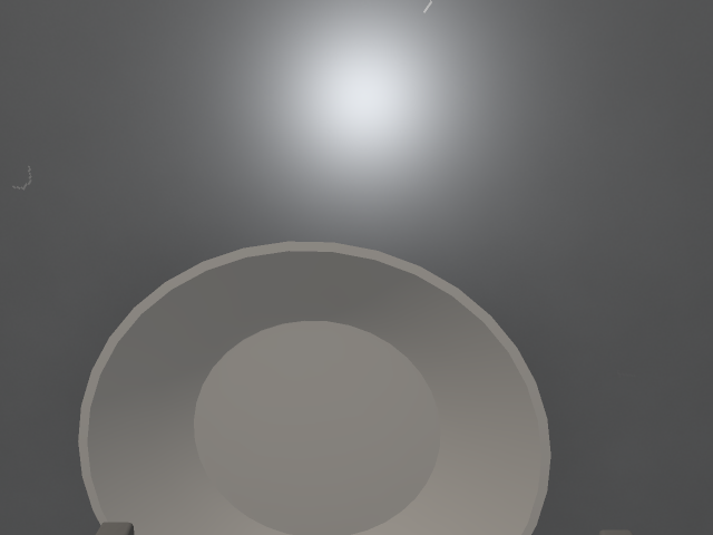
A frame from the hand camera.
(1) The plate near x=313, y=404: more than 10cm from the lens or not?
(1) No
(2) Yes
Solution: 2
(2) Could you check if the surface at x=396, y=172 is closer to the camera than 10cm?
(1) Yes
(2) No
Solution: 2
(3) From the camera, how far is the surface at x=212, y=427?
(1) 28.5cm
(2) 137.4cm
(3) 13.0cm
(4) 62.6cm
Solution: 1
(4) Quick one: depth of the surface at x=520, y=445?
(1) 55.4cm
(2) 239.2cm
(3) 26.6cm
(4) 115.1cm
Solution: 3
